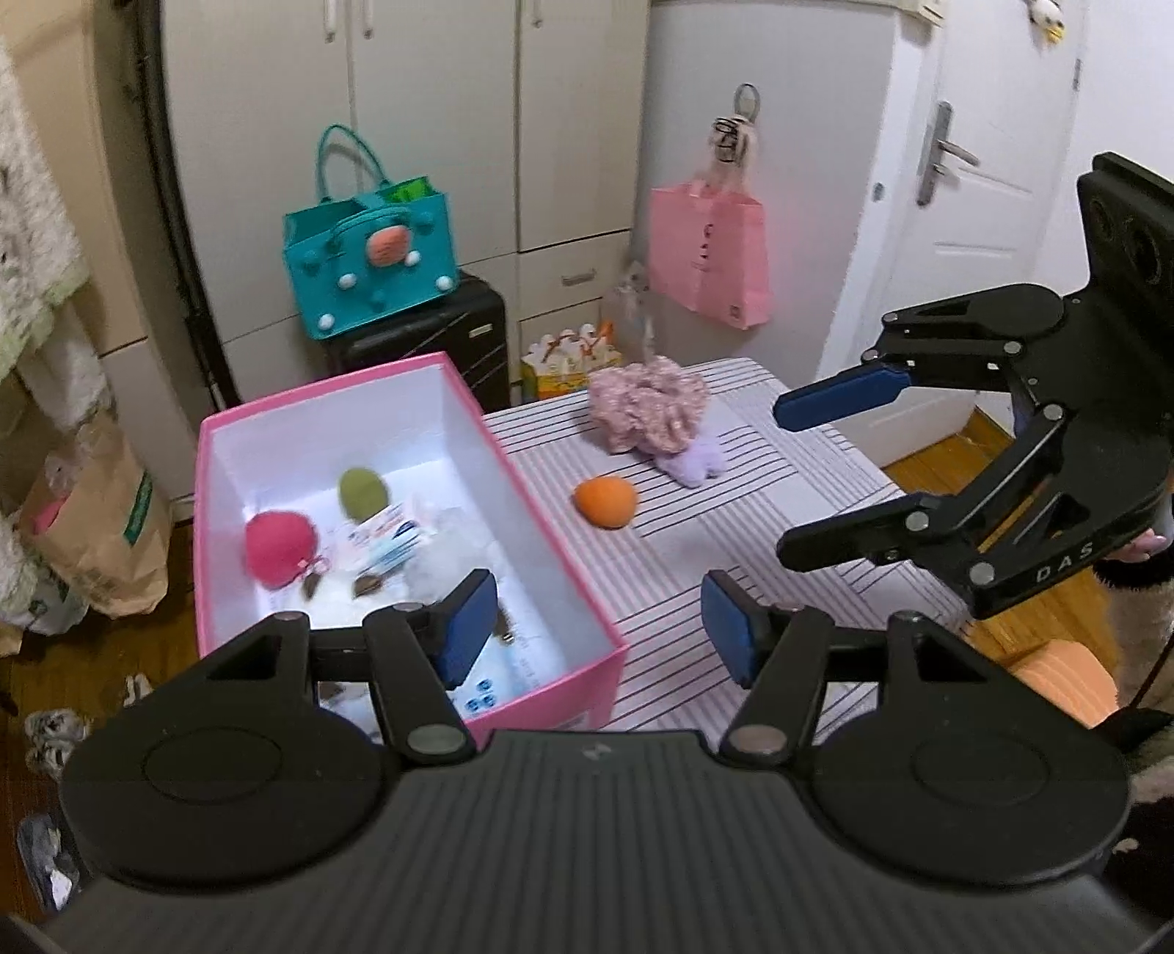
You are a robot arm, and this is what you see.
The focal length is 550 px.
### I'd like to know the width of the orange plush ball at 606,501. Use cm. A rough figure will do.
5 centimeters

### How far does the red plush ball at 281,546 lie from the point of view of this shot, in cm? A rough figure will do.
35 centimeters

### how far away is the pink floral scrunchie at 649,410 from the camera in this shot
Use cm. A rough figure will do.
46 centimeters

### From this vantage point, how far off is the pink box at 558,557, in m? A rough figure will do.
0.29 meters

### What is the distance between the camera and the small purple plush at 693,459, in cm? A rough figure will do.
47 centimeters

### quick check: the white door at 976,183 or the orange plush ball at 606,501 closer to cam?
the orange plush ball

